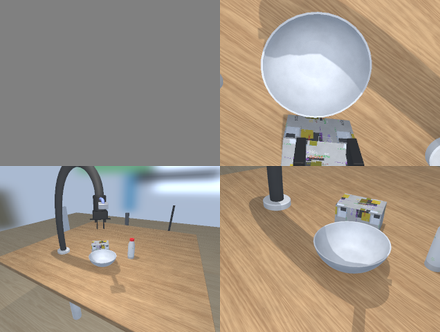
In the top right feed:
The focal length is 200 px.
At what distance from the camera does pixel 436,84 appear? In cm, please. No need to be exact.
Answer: about 41 centimeters
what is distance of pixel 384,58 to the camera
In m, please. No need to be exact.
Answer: about 0.38 meters
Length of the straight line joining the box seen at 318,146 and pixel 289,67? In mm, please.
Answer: about 147 millimeters
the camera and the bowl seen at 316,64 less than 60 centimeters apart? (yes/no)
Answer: yes
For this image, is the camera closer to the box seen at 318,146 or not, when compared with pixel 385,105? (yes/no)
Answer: yes
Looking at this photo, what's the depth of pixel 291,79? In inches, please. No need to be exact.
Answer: about 14 inches
